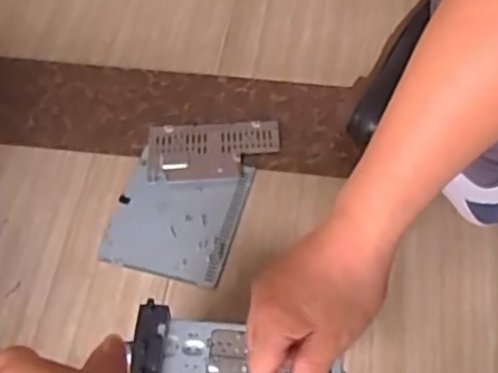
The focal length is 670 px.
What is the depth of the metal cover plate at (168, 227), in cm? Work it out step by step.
Edge pixels: (244, 166), (204, 288)
Physical size: about 16.4 cm
Size in pixels = sqrt((244 - 204)^2 + (288 - 166)^2) = 128 px
Distance from the camera = focal length * physical size / size in pixels = 670 * 16.4 / 128 = 85.8 cm
